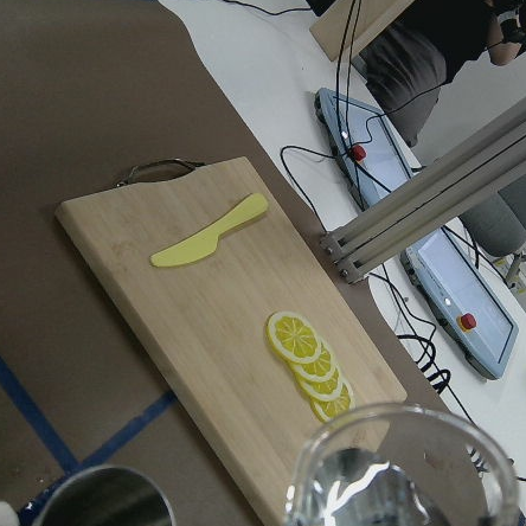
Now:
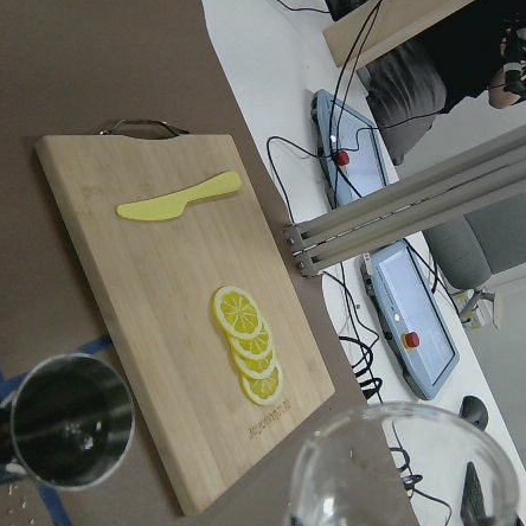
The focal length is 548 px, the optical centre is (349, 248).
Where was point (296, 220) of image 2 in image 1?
[329, 228]
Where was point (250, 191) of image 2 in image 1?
[278, 209]
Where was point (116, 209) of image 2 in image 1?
[150, 259]
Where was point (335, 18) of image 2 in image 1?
[319, 13]
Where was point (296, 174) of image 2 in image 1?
[316, 180]
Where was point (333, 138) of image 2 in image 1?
[344, 134]
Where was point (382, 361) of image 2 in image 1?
[443, 351]
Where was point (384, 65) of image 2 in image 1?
[377, 49]
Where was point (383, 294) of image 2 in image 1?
[429, 281]
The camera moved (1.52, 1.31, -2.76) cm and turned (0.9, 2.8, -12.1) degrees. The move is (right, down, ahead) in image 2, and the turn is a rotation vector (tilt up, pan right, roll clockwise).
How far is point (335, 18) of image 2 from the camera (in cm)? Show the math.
Match in image 1: (319, 13)
Lens distortion: small
Corrected for the turn = (319, 13) rotated by (-0.9, -2.8, 12.1) degrees = (341, 19)
Parallax in x = 341 - 335 = 6 px, too small to triangulate
Depth by eye ≈ 147.4 cm
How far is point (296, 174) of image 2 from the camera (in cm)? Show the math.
Match in image 1: (316, 180)
Lens distortion: small
Corrected for the turn = (316, 180) rotated by (-0.9, -2.8, 12.1) degrees = (303, 180)
Parallax in x = 303 - 296 = 7 px, too small to triangulate
Depth by eye ≈ 97.3 cm
